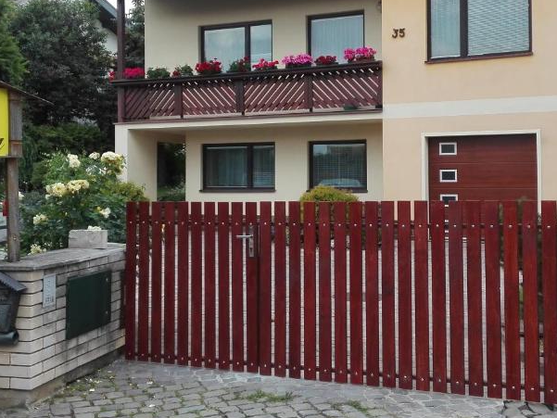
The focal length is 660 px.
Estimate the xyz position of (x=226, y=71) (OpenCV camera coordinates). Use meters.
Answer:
(-1.28, -3.40, 16.29)

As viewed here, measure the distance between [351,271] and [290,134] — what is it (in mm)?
11389

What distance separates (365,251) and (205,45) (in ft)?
44.2

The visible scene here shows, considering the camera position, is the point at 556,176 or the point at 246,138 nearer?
the point at 556,176

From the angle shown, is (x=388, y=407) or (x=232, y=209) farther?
(x=232, y=209)

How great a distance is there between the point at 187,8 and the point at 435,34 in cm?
701

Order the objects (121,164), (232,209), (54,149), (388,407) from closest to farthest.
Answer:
(388,407), (232,209), (121,164), (54,149)

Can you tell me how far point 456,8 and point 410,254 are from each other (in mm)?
9965

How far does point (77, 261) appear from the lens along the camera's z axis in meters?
5.43

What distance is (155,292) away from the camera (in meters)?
5.94

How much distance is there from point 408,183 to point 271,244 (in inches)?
353

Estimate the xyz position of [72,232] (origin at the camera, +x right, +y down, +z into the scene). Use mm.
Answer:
(-1966, 214, 6490)

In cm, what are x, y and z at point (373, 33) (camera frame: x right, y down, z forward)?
(227, -416, 1545)

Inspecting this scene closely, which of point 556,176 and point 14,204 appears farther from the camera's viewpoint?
point 556,176

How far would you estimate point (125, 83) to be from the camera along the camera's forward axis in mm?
16405

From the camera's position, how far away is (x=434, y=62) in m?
13.5

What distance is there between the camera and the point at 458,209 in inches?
189

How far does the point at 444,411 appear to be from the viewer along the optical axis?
4.61 metres

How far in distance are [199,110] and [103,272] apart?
416 inches

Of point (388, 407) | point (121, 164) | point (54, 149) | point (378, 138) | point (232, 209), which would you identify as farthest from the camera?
point (54, 149)

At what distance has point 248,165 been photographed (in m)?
17.1

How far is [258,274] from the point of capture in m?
5.52

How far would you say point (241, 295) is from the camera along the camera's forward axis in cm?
557
